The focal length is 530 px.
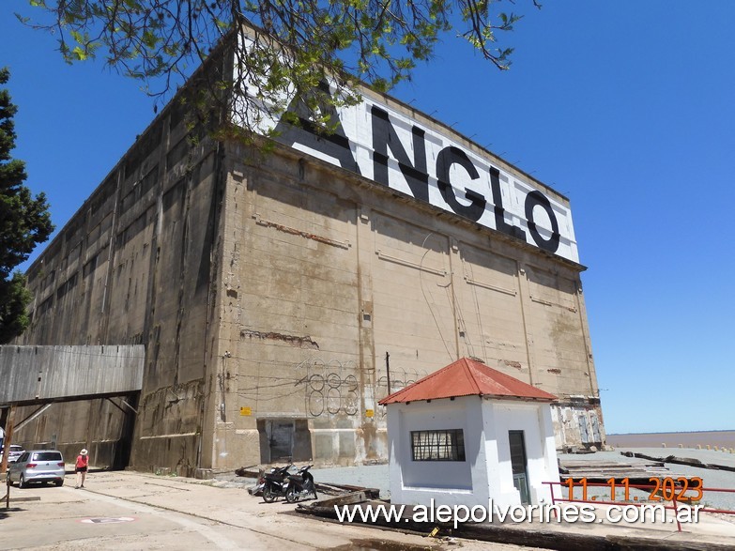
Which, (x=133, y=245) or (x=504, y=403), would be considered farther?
(x=133, y=245)

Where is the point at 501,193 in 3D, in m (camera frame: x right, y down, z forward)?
(10.60, -6.45, 42.03)

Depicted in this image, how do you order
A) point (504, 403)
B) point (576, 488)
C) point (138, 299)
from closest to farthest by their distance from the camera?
point (504, 403) < point (576, 488) < point (138, 299)

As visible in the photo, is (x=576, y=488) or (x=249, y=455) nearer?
(x=576, y=488)

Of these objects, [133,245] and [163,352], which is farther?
[133,245]

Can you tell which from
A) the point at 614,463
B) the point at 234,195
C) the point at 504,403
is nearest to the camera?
the point at 504,403

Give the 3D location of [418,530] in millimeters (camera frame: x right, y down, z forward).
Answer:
(1089, 5486, 11438)

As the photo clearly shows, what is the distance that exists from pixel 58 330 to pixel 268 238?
3219 centimetres

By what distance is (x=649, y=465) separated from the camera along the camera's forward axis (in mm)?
22484

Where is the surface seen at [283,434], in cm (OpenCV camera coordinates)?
(-383, 727, 2439)

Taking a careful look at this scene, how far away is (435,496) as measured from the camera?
11.8m

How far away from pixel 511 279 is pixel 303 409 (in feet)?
71.1

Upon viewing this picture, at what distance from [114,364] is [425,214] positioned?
68.5 feet

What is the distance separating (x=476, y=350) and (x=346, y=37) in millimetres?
29048

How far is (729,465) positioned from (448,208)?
69.7ft

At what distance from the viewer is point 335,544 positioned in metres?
9.91

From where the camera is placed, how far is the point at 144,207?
34.9 meters

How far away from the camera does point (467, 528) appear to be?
10.7 metres

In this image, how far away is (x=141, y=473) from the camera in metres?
27.3

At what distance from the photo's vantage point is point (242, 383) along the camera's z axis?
2369 cm

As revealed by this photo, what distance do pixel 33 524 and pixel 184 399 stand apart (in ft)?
43.2

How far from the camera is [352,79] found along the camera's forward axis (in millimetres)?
10203

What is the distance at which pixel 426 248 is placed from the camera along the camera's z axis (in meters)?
34.8
